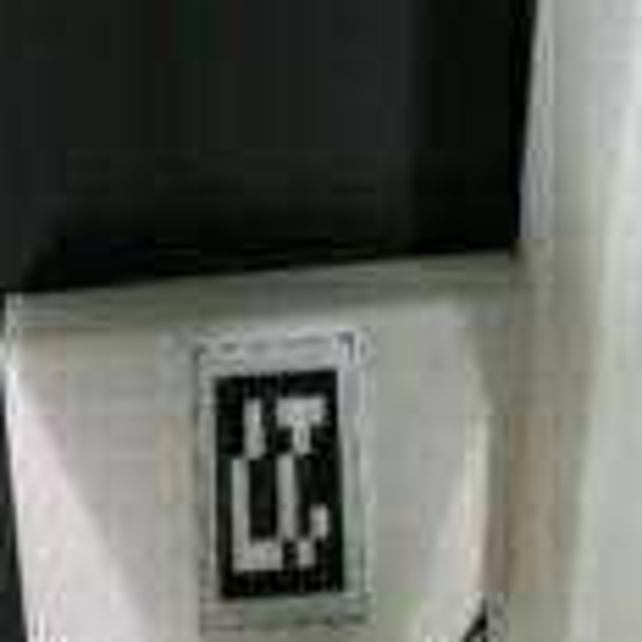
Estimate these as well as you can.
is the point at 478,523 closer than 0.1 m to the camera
Nope.
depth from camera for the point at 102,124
Approximately 0.137 m.
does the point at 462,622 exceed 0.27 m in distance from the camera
Nope.
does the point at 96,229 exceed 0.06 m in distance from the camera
Yep.
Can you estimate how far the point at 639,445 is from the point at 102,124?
Approximately 0.085 m.
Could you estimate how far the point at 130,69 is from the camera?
Approximately 0.136 m.
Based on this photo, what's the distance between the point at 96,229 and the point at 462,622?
Approximately 0.071 m.
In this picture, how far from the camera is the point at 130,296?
Approximately 0.140 m.
